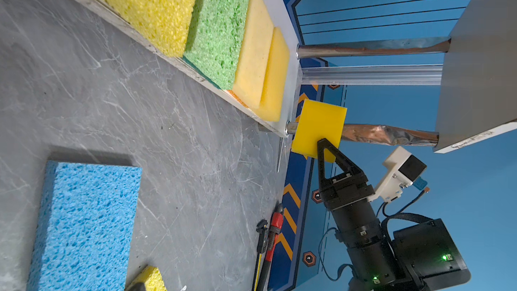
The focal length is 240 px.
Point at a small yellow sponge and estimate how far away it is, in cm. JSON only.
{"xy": [248, 85], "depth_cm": 27.8}
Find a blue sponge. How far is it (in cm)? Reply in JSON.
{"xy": [89, 194], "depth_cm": 19.7}
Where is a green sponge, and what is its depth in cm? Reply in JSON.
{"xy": [220, 11], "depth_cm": 21.7}
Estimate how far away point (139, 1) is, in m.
0.143
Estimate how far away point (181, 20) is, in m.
0.176
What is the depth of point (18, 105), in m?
0.162
